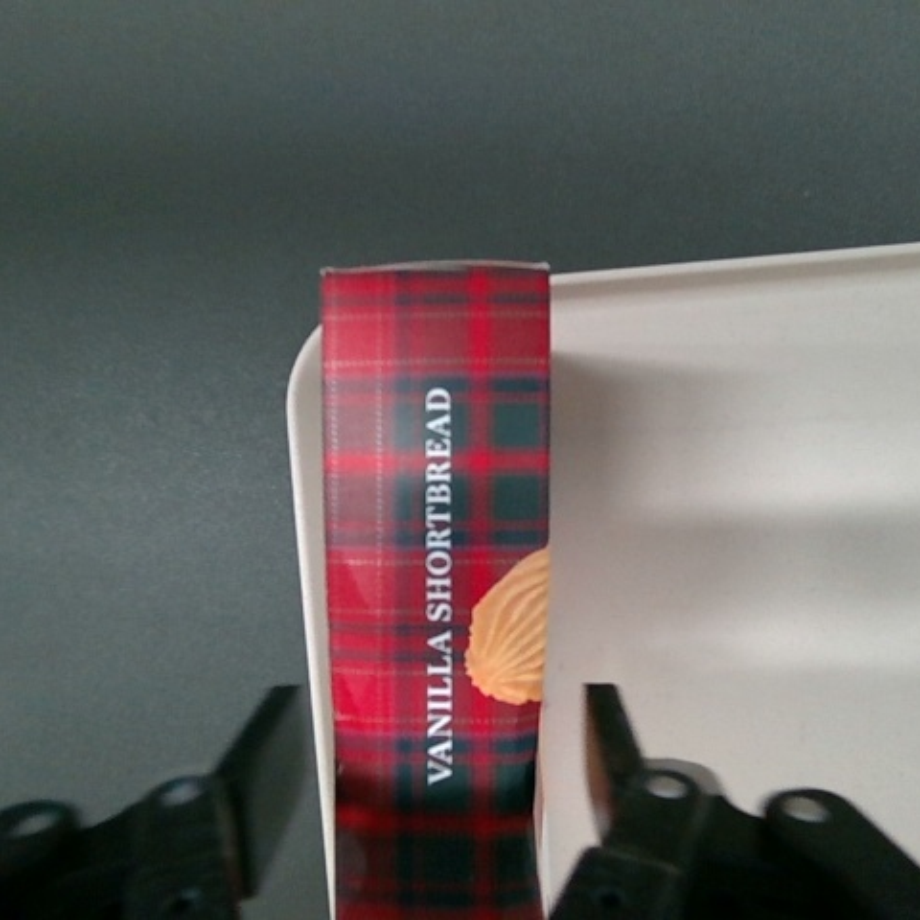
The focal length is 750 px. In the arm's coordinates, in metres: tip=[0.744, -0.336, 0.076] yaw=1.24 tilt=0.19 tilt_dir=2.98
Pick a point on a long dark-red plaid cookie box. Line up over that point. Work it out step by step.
Long dark-red plaid cookie box: pixel (437, 349)
Going straight down, the gripper lands at: (437, 708)
Error right in the image ≈ 0.005 m
Error up in the image ≈ 0.072 m
Image right, in the arm's axes = (cos(yaw), sin(yaw)) = (cos(1.24), sin(1.24)) = (0.325, 0.946)
Image up, in the arm's axes = (-sin(yaw), cos(yaw)) = (-0.946, 0.325)
Move = error right × image right + error up × image up = 0.005 × (0.325, 0.946) + 0.072 × (-0.946, 0.325) = (-0.066, 0.028) m
New position = tip + move = (0.744, -0.336) + (-0.066, 0.028) = (0.678, -0.308) m
Length of the move = √((-0.066)² + 0.028²) = 0.072 m
Lined up before moving (within 0.02 m)? 0.072 ≥ 0.02, so no
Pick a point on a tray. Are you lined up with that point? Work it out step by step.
Tray: pixel (825, 459)
Going straight down, the gripper lands at: (437, 708)
Error right in the image ≈ 0.114 m
Error up in the image ≈ 0.056 m
Image right, in the arm's axes = (cos(yaw), sin(yaw)) = (cos(1.24), sin(1.24)) = (0.325, 0.946)
Image up, in the arm's axes = (-sin(yaw), cos(yaw)) = (-0.946, 0.325)
Move = error right × image right + error up × image up = 0.114 × (0.325, 0.946) + 0.056 × (-0.946, 0.325) = (-0.016, 0.126) m
New position = tip + move = (0.744, -0.336) + (-0.016, 0.126) = (0.728, -0.210) m
Length of the move = √((-0.016)² + 0.126²) = 0.127 m
Lined up (within 0.02 m)? 0.127 ≥ 0.02, so no
